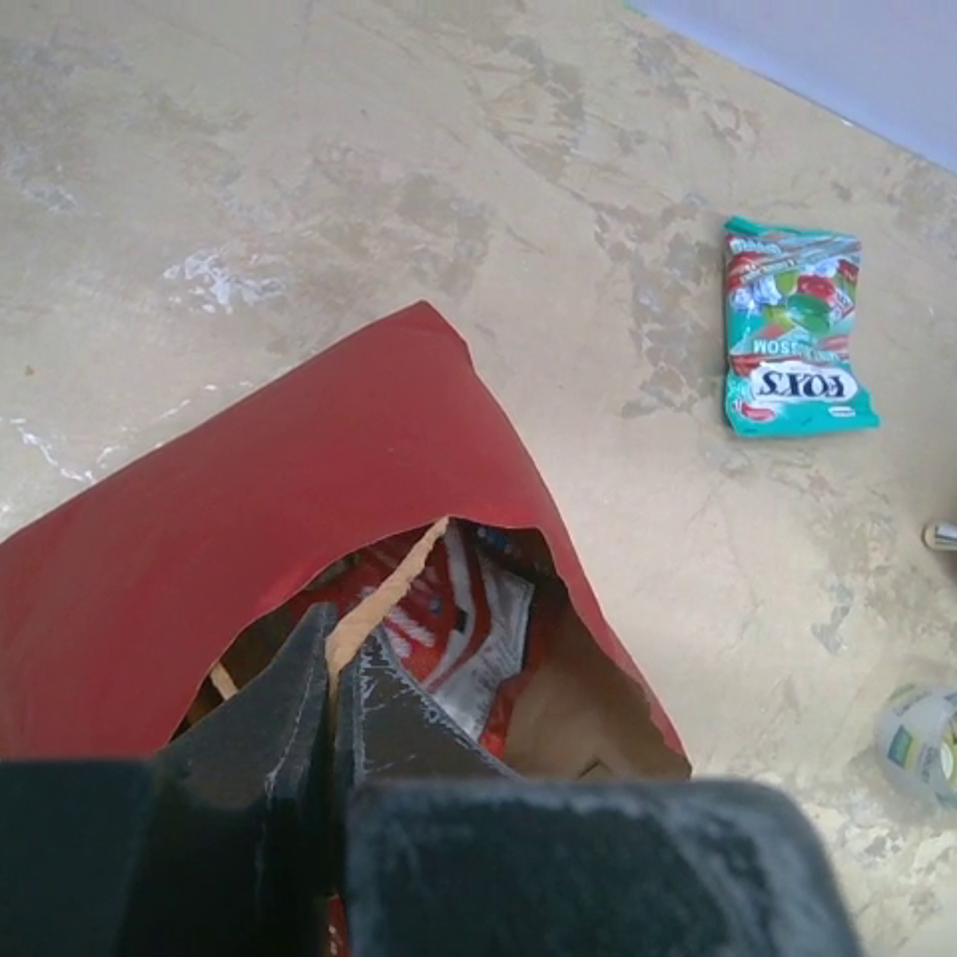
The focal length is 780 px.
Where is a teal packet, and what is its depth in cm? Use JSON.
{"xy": [790, 278], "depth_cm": 59.9}
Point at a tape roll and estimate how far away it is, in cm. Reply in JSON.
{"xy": [946, 746], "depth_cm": 59.0}
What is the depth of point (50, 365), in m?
0.472
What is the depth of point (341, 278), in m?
0.532
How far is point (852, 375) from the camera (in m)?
0.618
